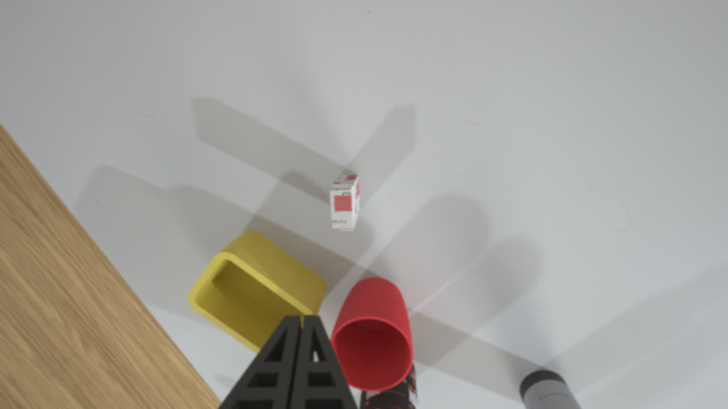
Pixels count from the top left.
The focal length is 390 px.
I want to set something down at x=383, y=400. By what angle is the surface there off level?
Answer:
about 90 deg
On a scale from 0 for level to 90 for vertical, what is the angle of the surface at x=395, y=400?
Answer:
about 90 deg
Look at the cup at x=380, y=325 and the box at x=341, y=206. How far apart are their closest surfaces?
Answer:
about 0.06 metres
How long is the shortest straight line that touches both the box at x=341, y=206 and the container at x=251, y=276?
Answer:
about 0.07 metres
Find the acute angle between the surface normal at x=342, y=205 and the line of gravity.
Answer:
about 0 deg
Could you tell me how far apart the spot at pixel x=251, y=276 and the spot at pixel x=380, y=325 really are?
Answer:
about 0.14 metres
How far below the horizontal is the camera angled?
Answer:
about 75 deg
